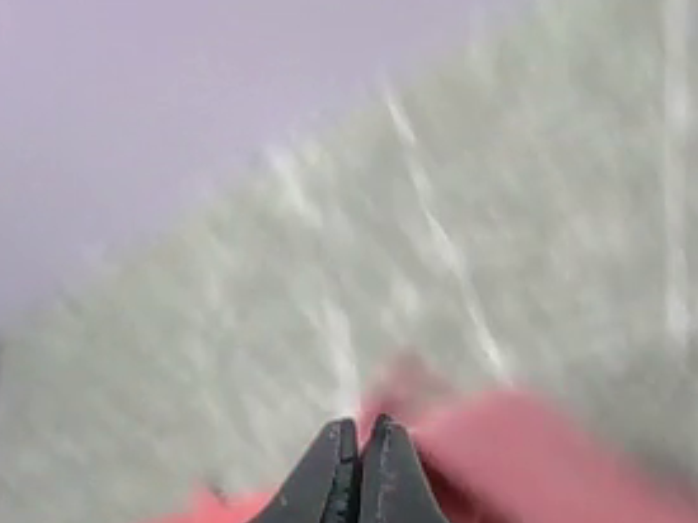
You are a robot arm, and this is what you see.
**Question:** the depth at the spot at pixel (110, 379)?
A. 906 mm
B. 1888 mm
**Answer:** A

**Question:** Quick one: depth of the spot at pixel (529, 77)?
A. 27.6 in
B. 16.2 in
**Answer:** A

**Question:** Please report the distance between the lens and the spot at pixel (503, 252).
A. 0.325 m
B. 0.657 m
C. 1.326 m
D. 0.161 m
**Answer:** B

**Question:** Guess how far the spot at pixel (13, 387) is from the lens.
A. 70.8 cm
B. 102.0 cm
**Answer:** B

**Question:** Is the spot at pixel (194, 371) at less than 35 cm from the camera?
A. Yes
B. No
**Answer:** B

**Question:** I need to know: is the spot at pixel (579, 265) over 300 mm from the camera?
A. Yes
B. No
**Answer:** A

